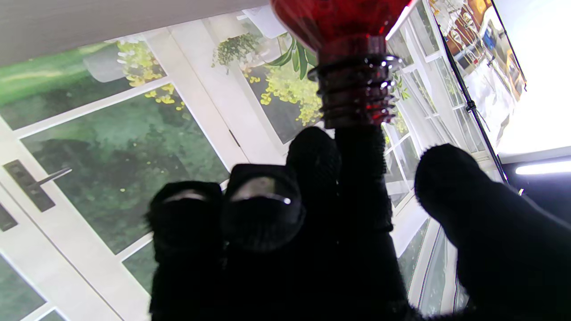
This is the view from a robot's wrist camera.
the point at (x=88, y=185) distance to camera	0.3 m
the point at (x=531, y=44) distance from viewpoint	2.2 m
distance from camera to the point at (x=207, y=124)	0.5 m
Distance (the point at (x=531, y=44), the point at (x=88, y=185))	3.3 m
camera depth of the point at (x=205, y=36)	0.5 m
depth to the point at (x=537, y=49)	2.2 m
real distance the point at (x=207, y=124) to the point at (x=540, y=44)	3.1 m
